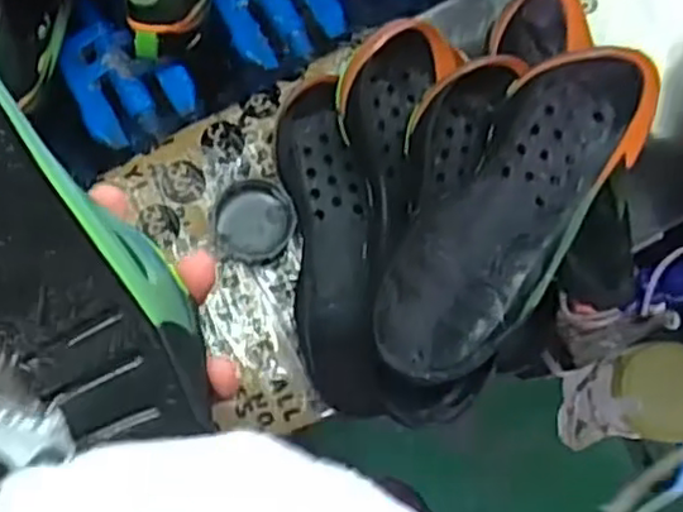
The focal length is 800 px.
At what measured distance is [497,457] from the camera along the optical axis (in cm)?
116.4

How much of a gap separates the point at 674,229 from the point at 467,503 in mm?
702

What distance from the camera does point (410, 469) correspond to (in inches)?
53.17

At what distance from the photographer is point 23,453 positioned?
0.22 meters

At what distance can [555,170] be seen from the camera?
52.9cm

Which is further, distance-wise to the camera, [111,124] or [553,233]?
[111,124]

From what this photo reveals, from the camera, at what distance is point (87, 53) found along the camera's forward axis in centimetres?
65.3

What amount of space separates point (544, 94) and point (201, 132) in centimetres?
24.9

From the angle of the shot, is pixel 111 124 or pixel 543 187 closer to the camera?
pixel 543 187

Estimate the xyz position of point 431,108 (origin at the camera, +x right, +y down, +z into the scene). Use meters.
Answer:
(0.055, -0.095, 0.540)

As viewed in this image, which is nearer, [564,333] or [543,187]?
[543,187]

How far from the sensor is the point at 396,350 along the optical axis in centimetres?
47.2

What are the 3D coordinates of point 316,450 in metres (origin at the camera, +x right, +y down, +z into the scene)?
(-0.051, 0.358, 1.481)

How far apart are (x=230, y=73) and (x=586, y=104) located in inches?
14.33

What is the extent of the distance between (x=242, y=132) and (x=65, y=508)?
1.494 feet

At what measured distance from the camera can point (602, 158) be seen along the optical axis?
53.4 centimetres

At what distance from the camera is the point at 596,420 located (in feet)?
2.35

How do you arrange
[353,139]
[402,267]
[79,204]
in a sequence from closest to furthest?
[79,204] < [402,267] < [353,139]

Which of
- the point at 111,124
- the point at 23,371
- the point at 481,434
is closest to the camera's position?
the point at 23,371

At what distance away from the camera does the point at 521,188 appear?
522mm

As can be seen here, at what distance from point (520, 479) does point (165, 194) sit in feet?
2.32

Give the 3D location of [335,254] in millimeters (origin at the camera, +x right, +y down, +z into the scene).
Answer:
(-7, -1, 602)

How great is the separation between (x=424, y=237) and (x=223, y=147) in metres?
0.20
